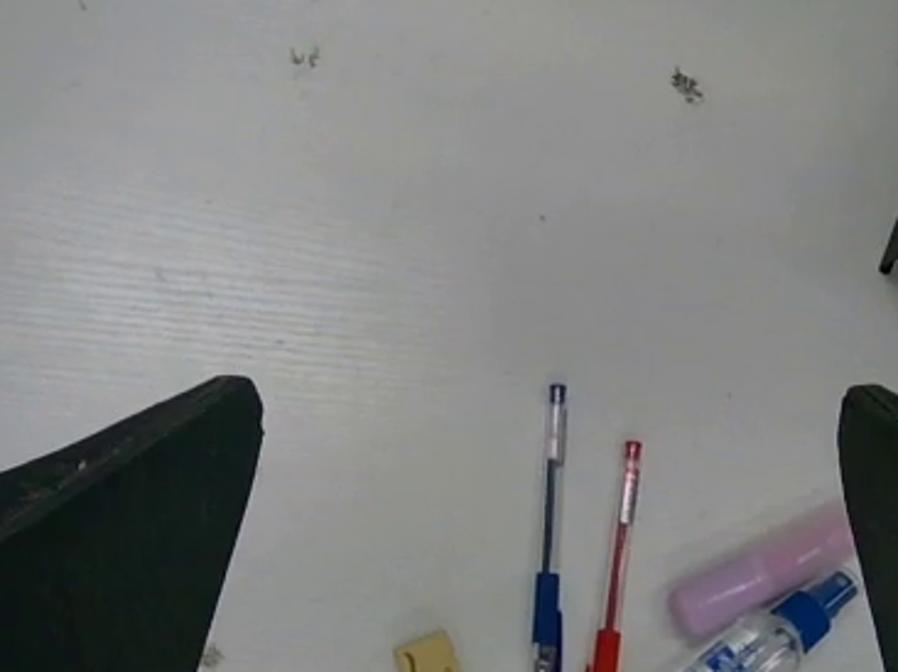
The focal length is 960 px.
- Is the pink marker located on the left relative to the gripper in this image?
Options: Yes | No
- No
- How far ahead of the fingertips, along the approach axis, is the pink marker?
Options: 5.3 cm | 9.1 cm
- 9.1 cm
